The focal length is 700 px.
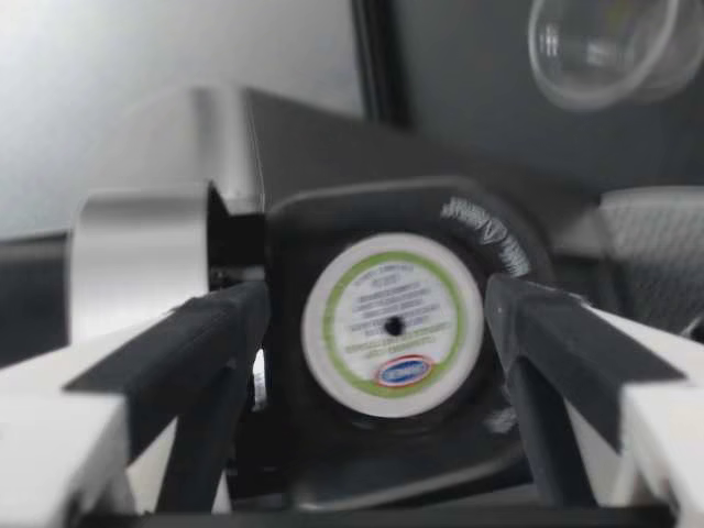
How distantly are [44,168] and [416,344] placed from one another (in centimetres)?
58.3

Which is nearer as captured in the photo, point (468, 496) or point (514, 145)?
point (468, 496)

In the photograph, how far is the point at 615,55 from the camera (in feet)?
1.46

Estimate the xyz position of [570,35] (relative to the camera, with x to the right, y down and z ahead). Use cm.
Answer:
(11.9, -13.6, 42.3)

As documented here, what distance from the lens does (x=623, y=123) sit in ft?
1.46

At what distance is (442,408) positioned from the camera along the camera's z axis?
20.2cm

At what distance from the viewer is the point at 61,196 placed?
0.67 m

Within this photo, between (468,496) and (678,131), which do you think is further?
(678,131)

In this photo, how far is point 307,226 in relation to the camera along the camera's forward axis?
216 millimetres

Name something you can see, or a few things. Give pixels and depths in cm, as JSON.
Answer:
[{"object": "round dark holder", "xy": [501, 237], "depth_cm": 21.1}]

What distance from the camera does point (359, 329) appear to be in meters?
0.20

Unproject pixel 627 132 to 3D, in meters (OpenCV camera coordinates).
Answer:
(0.160, -0.081, 0.443)

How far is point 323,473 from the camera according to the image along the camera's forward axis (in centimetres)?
20.9

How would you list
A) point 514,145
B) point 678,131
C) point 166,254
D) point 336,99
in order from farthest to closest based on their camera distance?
point 336,99
point 514,145
point 678,131
point 166,254

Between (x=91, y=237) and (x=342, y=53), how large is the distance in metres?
0.52

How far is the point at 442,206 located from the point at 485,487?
84mm

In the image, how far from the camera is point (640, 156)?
1.431 feet

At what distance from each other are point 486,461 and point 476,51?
409 millimetres
